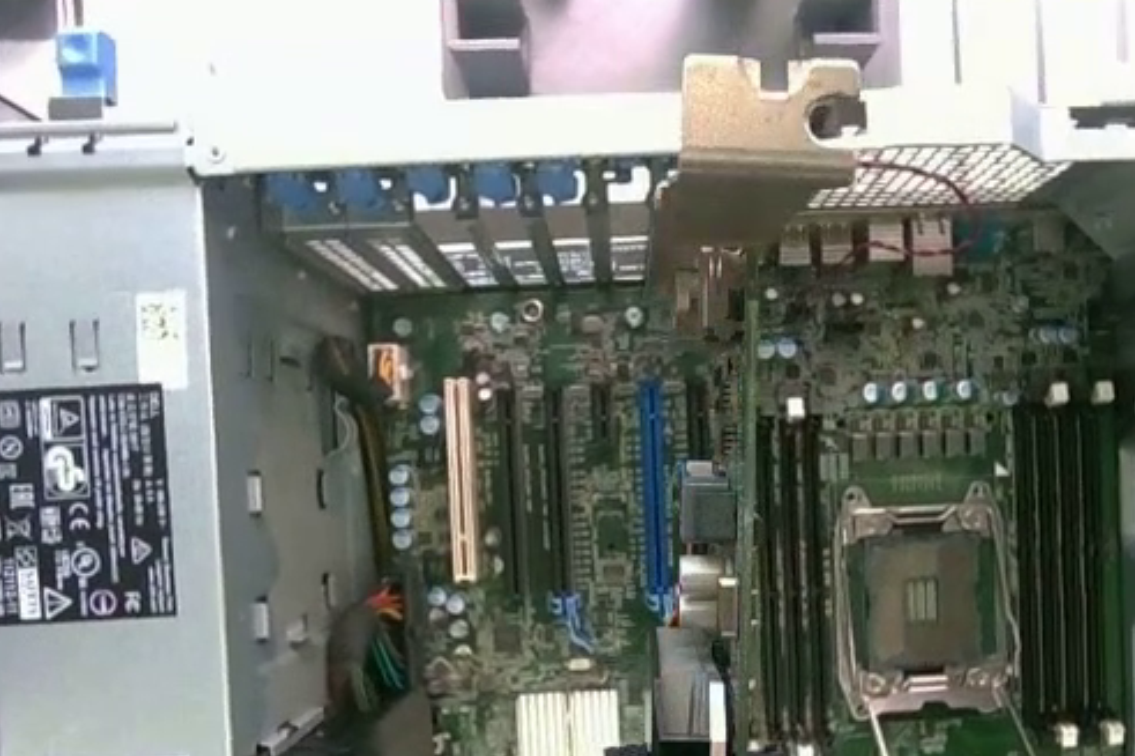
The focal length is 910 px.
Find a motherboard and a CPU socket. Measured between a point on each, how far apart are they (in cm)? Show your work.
Motherboard: pixel (902, 403), depth ≈ 39.9 cm
CPU socket: pixel (923, 620), depth ≈ 40.0 cm
Offset across the image ≈ 9.6 cm
Depth offset = 40.0 − 39.9 = 0.1 cm
Total distance = √(offset across the image² + depth offset²) = √(9.6² + 0.1²) = 9.6 cm
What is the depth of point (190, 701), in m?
0.25
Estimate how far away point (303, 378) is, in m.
0.32
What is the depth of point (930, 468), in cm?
40.0
